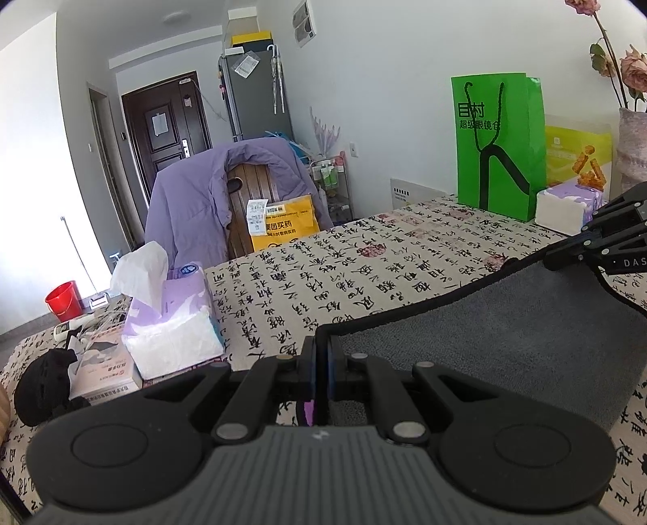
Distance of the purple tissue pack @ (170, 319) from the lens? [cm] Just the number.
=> 26.8
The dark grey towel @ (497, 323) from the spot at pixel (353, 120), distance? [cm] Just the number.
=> 177.7
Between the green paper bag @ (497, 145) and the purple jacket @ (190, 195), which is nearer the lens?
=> green paper bag
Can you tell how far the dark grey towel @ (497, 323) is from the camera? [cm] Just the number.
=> 19.7
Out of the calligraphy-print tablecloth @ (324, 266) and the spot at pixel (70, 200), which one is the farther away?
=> spot at pixel (70, 200)
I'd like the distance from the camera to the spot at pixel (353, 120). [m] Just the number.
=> 1.695
